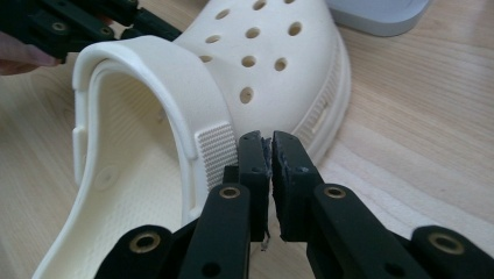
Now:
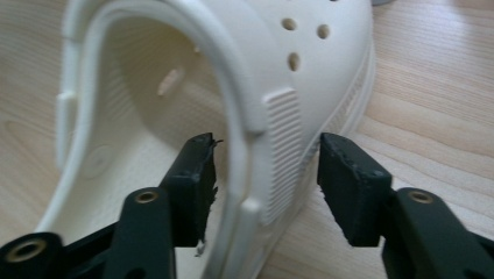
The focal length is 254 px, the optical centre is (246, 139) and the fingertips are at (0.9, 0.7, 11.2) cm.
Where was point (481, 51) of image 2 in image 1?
[484, 97]
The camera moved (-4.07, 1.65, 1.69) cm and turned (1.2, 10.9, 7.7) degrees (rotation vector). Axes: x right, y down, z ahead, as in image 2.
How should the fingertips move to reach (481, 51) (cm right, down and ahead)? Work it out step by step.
Match in image 1: (484, 97)
Lens distortion: small
Corrected for the turn = (484, 97) rotated by (-1.2, -10.9, -7.7) degrees = (400, 84)
Disparity in x = 400 - 481 = -81 px
Pixels from centre = 400 - 246 = 154 px
Depth = (focal length * move right - pixels from centre * move ahead) / disparity = (254 * (-4.07) - 154 * 1.69) / (-81) = (-1033.78 - 260.26) / (-81) = -1294.04 / (-81) = 16.0 cm
Right of the camera = (x - centre x) * depth / focal length = (481 - 246) * 16.0 / 254 = 14.8 cm
Down from the camera = (y - centre y) * depth / focal length = (51 - 139) * 16.0 / 254 = -5.5 cm
From the fingertips = (right, down, depth) - fingertips = (14.8, -5.5, 16.0) - (0.9, 0.7, 11.2) = (13.9, -6.2, 4.8) cm
Between the fingers? no
